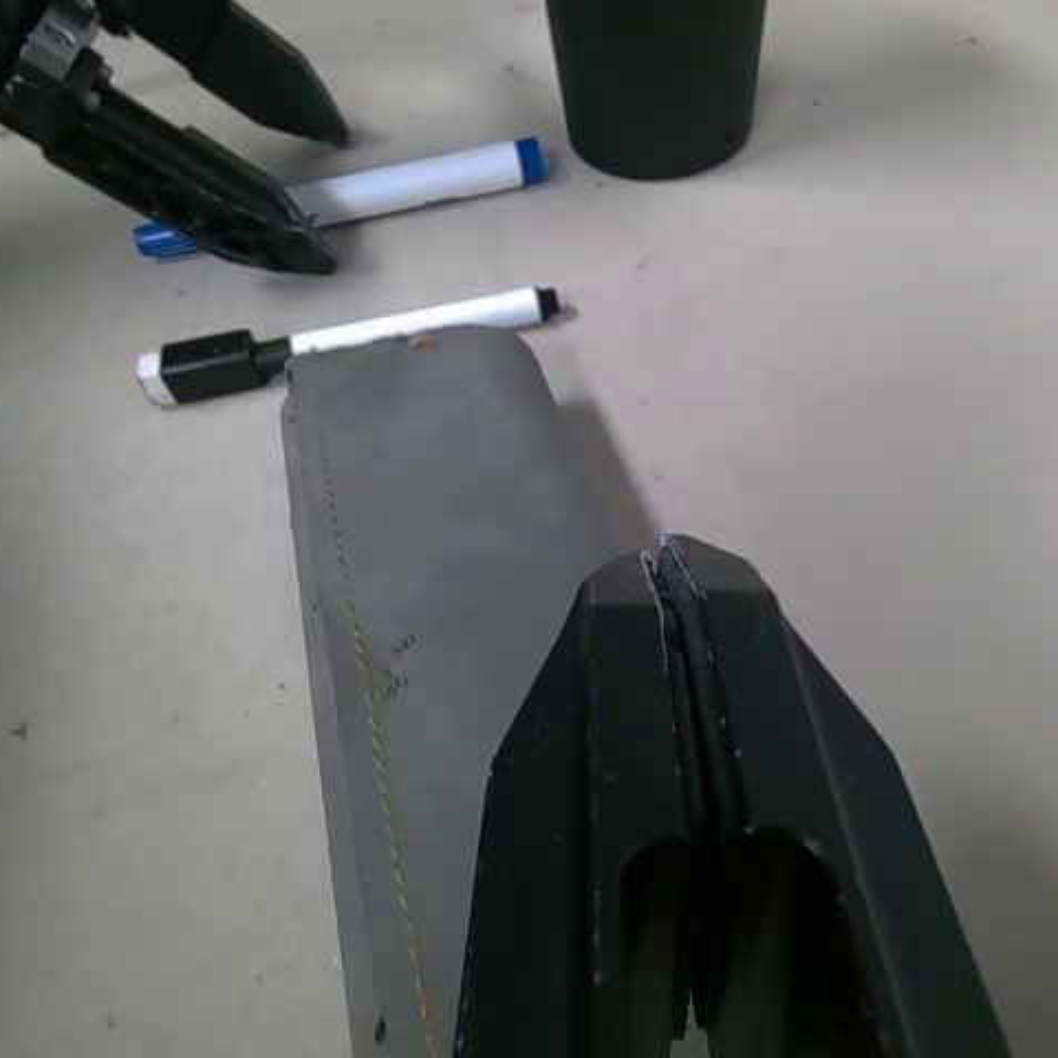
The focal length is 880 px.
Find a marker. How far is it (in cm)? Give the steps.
Pixel: (199, 369)
Endpoints: (140, 381), (556, 294)
Span in the image = √((556 - 140)² + (381 - 294)²) = 425 px
Physical span ≈ 10.9 cm
Distance = focal length · physical span / span in the image = 880 · 10.9 / 425 = 22.6 cm
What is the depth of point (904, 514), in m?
0.187
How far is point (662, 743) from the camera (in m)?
0.064
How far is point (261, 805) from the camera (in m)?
0.161
